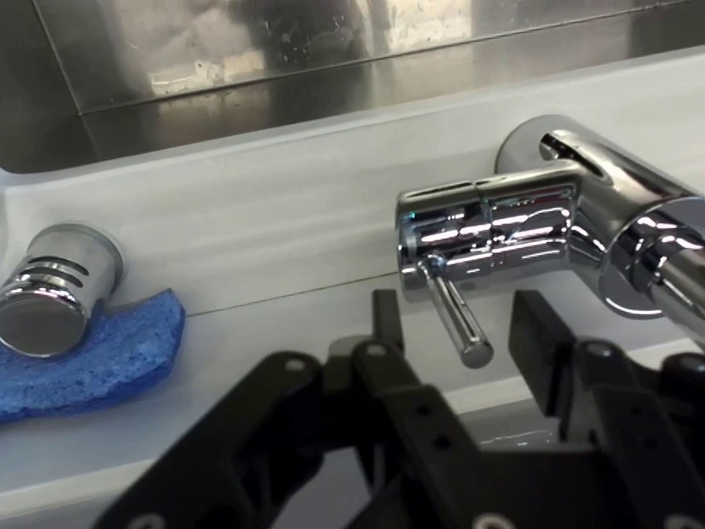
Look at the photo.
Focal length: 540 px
Q: What length does the chrome cap near (55, 287) have?
[a] 274 millimeters
[b] 33 millimeters
[c] 67 millimeters
[d] 136 millimeters
A: c
Q: Would a ruler show the chrome cap near (55, 287) as wider than 68 millimeters?
[a] Yes
[b] No
A: b
Q: Depth estimate for the thin lever near (468, 339), please.
[a] 420 millimeters
[b] 266 millimeters
[c] 106 millimeters
[d] 168 millimeters
A: d
